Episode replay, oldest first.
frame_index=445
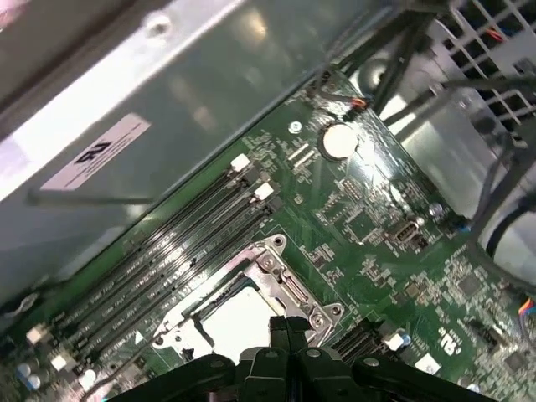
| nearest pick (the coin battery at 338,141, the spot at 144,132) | spot at 144,132 |
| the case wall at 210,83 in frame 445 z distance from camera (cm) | 10.4 |
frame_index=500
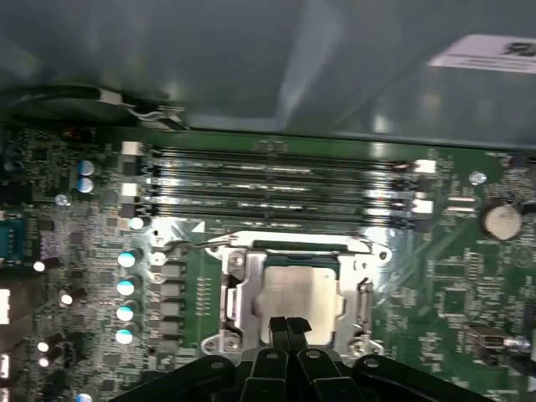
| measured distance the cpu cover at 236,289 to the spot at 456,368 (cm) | 13.8 |
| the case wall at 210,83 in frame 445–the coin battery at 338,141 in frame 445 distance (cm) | 11.0 |
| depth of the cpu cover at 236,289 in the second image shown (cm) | 17.8 |
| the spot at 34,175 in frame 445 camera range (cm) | 5.3 |
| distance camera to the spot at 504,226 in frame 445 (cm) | 21.2 |
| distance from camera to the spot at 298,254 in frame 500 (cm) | 18.1 |
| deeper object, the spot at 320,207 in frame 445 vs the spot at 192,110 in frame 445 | spot at 320,207 in frame 445 |
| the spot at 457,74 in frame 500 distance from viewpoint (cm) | 8.7 |
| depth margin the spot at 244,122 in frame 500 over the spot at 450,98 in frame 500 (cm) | 6.2 |
